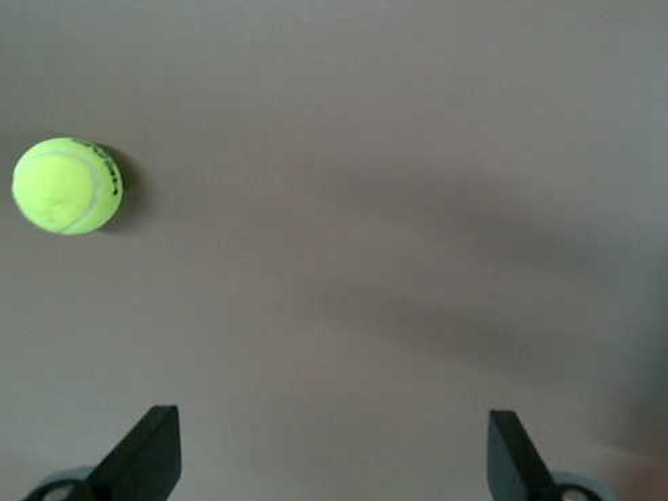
Q: Which is nearer to us in this shot, the point at (547, 181) or the point at (482, 374)?
[A] the point at (482, 374)
[B] the point at (547, 181)
A: [B]
Q: Is the point at (231, 53) nearer the camera than the point at (558, 337) is?
[A] No
[B] Yes
A: [B]
Q: Can you tell how far the point at (79, 42) is from the camera?
[A] 37.9 centimetres
[B] 24.3 centimetres
[C] 15.6 centimetres
A: [A]
Q: Give the depth of the point at (503, 8) relative to the camera.
[A] 53.6 centimetres
[B] 34.8 centimetres
A: [B]
